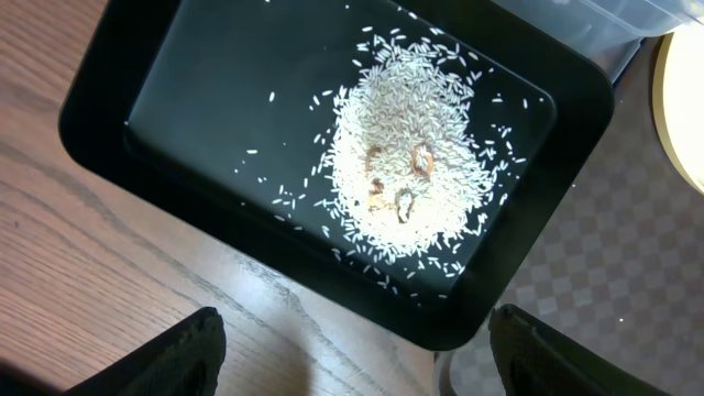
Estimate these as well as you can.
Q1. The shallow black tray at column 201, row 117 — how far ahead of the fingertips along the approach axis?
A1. 16.6 centimetres

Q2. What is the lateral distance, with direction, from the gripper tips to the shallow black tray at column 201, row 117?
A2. 10.1 centimetres to the left

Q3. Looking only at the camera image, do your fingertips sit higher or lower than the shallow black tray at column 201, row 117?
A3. lower

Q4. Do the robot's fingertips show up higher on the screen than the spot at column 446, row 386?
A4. yes

